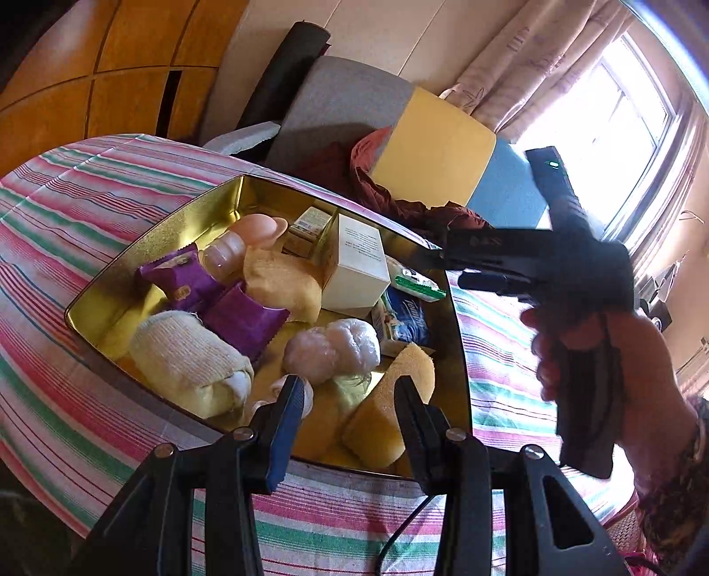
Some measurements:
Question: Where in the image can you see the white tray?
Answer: I can't see the white tray here.

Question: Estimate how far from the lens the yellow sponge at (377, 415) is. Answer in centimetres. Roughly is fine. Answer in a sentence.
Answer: The depth of the yellow sponge at (377, 415) is 15 centimetres.

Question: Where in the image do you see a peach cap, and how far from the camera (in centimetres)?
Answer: (247, 238), 22 centimetres

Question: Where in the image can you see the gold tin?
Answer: (212, 195)

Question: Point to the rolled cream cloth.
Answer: (185, 359)

